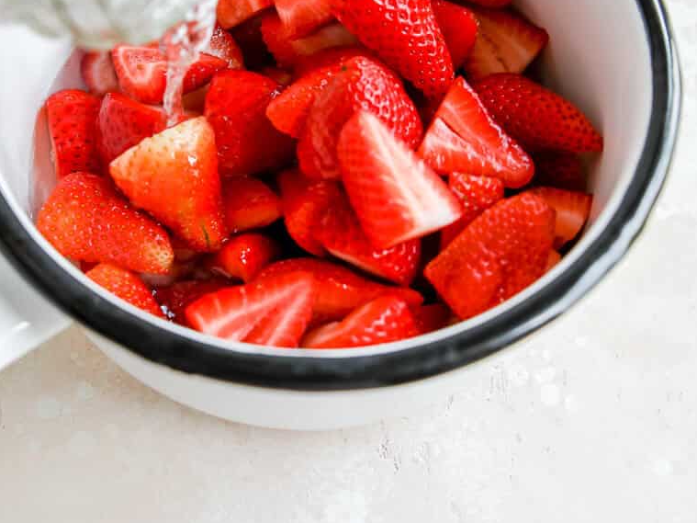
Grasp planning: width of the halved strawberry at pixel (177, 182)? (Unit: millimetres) 21 millimetres.
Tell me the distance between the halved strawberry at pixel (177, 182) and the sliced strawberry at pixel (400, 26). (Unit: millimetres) 64 millimetres.
